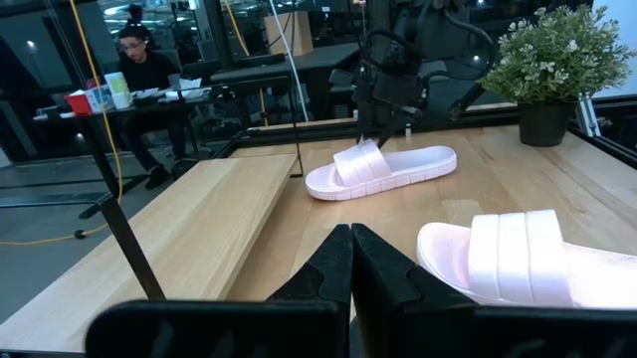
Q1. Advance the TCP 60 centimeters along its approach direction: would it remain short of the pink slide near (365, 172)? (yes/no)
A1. no

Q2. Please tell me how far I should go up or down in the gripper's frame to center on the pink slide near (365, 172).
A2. 10.3 centimeters down

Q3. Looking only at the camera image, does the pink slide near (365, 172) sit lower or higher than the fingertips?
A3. higher

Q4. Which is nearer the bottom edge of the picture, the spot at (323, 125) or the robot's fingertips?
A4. the robot's fingertips

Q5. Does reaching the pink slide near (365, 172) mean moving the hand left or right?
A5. right

